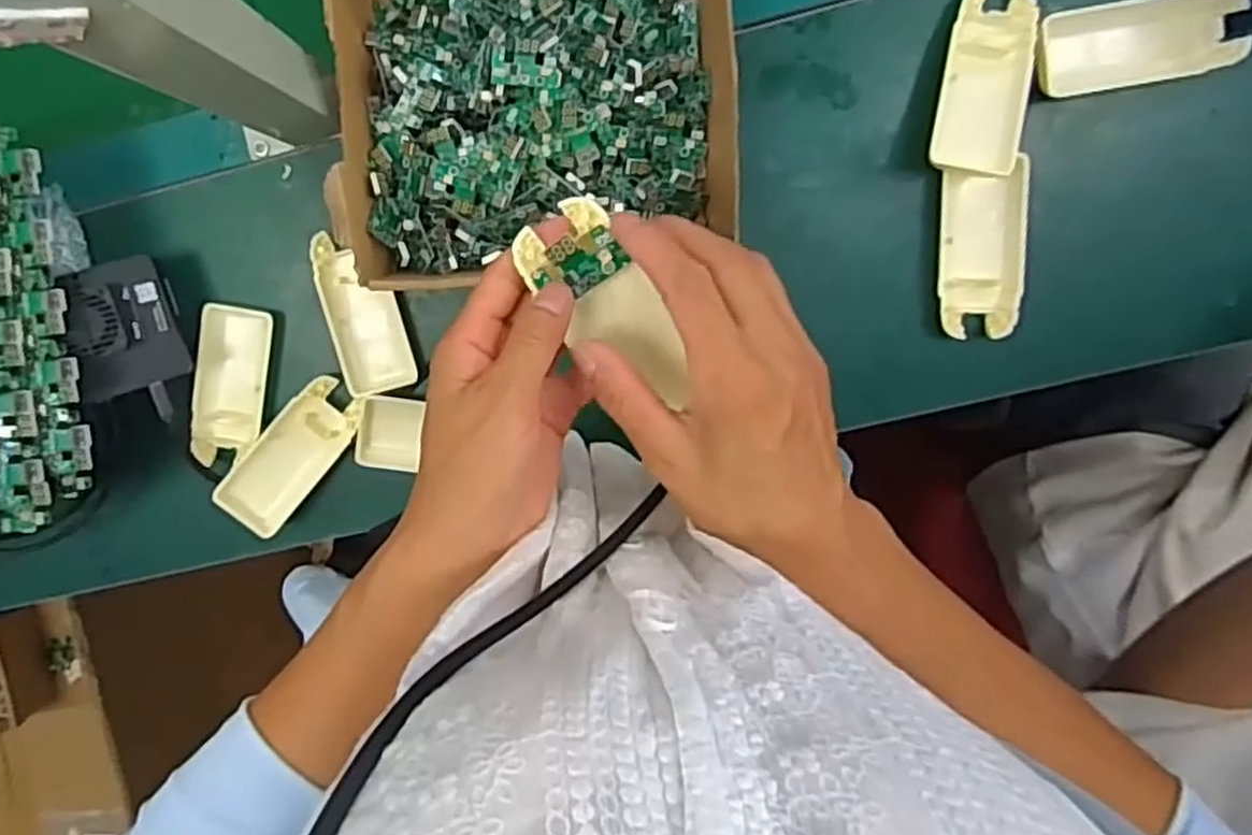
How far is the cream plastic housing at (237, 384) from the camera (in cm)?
53.5
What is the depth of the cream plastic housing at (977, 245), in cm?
47.8
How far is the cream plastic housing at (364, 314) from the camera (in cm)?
52.0
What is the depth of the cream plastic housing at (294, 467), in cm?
52.4
